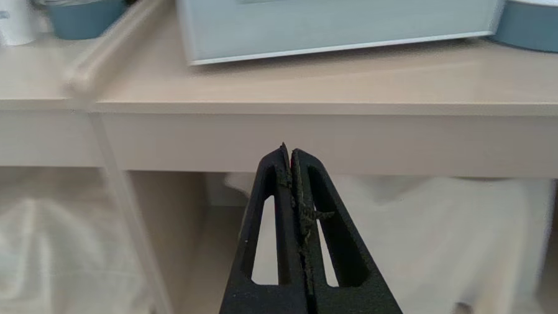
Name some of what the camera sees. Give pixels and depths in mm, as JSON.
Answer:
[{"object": "cup", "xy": [2, 2], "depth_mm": 553}]

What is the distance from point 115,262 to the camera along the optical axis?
0.749 meters

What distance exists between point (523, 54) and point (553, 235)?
1.911 ft

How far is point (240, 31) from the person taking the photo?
1.542ft

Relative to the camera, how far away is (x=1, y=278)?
772 mm

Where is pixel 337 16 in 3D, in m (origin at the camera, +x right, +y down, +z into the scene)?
(0.066, -0.162, 0.484)

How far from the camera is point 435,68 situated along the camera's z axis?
1.606 feet

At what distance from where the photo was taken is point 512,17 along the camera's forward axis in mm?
525

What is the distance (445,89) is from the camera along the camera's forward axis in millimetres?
449

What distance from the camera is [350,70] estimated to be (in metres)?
0.490

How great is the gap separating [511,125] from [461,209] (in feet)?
0.769

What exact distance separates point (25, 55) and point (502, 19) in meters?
0.639

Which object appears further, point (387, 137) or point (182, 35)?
point (182, 35)

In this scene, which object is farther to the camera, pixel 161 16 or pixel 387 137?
pixel 161 16

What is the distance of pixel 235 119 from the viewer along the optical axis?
0.449 metres

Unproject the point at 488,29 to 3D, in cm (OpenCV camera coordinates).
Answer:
(25.8, -15.7, 52.4)

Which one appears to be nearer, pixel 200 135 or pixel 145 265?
pixel 200 135

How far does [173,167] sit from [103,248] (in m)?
0.349
